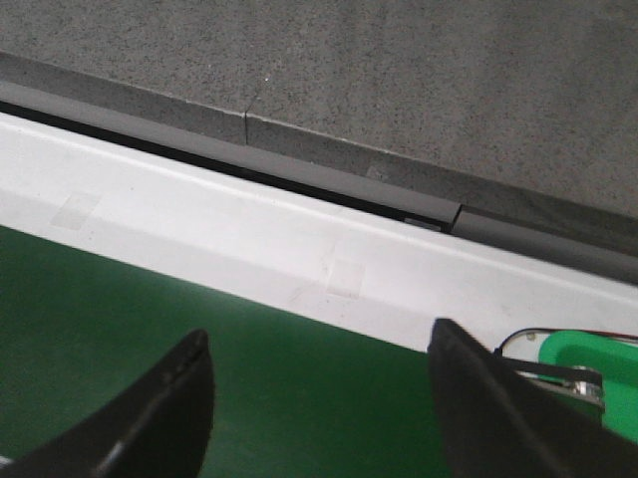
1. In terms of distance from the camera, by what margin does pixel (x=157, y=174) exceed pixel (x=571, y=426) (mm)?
458 mm.
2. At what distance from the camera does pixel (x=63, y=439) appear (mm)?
71 mm.
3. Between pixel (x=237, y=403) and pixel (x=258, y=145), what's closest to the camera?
Pixel (x=237, y=403).
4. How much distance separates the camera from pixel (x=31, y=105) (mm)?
553 mm.
